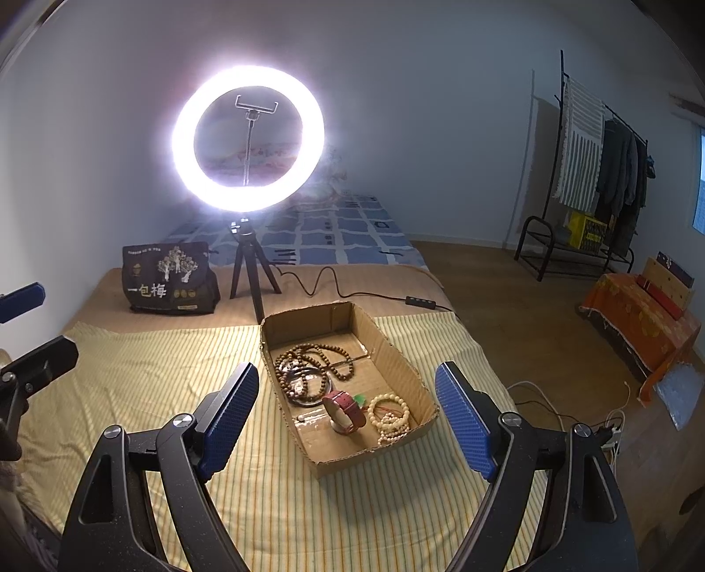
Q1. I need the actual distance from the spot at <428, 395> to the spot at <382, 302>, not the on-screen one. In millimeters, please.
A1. That's roughly 301 mm.

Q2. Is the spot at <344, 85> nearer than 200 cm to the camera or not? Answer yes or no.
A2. Yes.

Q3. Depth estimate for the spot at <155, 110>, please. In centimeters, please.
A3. It's about 67.7 cm away.

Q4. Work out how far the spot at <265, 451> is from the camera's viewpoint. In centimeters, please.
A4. Depth: 29.0 cm.

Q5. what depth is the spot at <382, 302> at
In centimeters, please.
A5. Looks like 59.4 cm.

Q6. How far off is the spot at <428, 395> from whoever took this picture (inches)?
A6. Roughly 12.3 in from the viewpoint.

